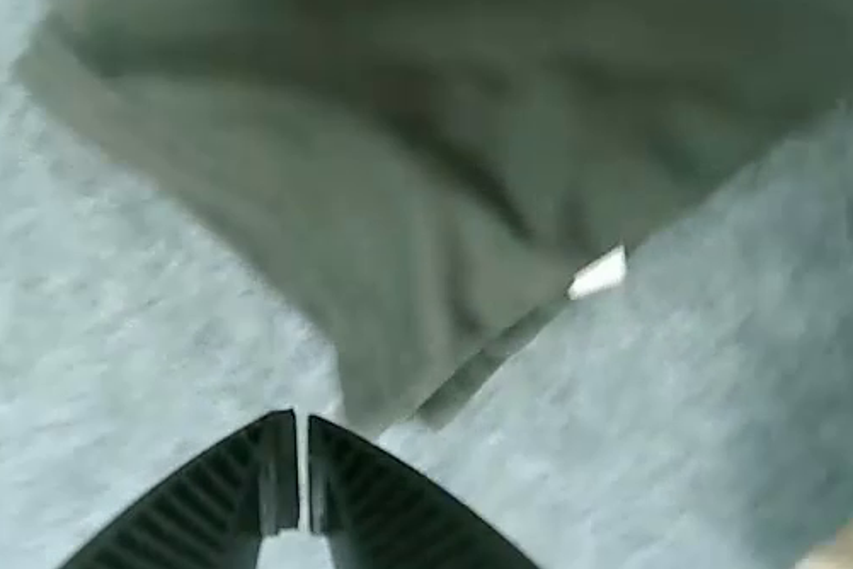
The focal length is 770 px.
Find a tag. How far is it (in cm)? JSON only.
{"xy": [596, 275], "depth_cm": 21.1}
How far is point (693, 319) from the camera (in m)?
0.21
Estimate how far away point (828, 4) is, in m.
0.19
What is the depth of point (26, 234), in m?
0.23
